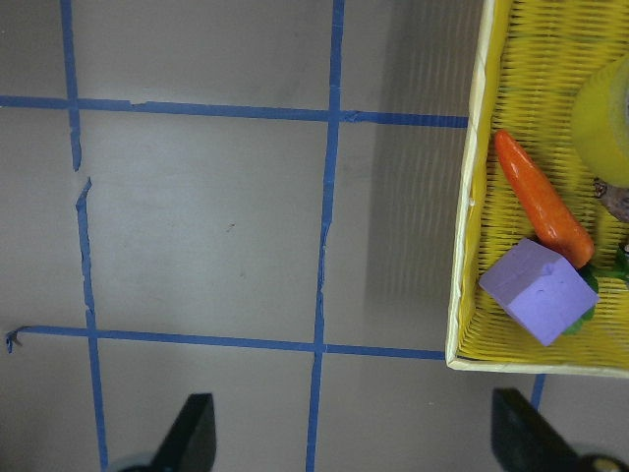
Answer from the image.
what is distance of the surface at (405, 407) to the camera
The camera is 19.3 in from the surface at (405, 407).
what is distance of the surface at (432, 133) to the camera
The camera is 16.3 in from the surface at (432, 133).
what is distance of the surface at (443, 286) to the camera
The camera is 17.8 in from the surface at (443, 286).
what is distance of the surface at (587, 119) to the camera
The camera is 14.1 in from the surface at (587, 119).
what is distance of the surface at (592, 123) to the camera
The camera is 13.9 in from the surface at (592, 123).
